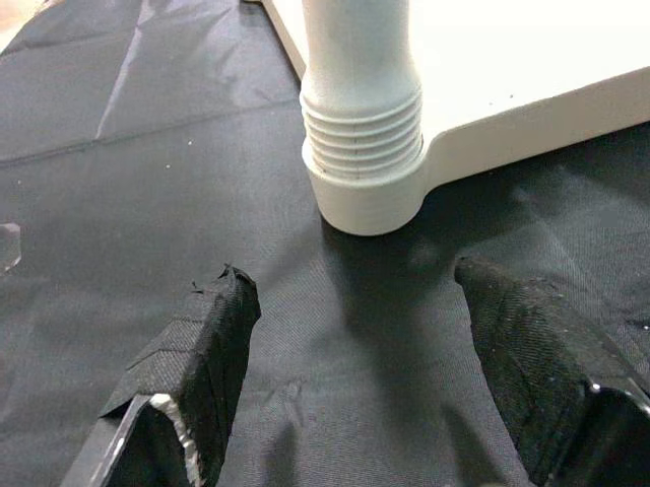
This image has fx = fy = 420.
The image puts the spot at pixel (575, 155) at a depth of 20 centimeters.
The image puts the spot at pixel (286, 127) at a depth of 27 centimeters.
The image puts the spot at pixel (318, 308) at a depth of 17 centimeters.
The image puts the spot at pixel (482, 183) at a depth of 20 centimeters.
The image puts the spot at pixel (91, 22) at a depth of 45 centimeters.
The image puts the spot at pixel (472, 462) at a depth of 12 centimeters.
